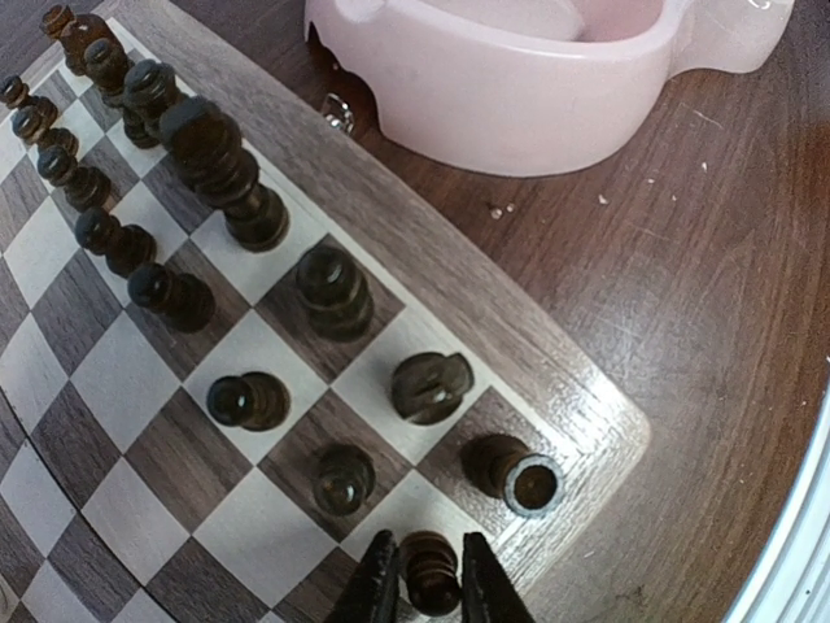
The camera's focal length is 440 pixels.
1. Per the end effector's camera, does it need to go up or down to point at the pink double bowl near (499, 87)?
(a) down
(b) up
(b)
2. Per the end effector's camera, does it need to go up or down to point at the dark pawn near (252, 401)?
(a) up
(b) down
(a)
3. How far does the dark pawn near (252, 401) sit to either side of the jaws?
(a) left by 0.04 metres
(b) right by 0.04 metres
(a)
4. right shift needed to reach the board near (145, 513)?
(a) No
(b) Yes
(a)
5. Along the approach direction, how far must the gripper still advance to reach the pink double bowl near (499, 87)?
(a) 0.13 metres
(b) 0.07 metres
(b)
6. Is it a move to the right to line the TCP up with the pink double bowl near (499, 87)?
(a) Yes
(b) No
(a)
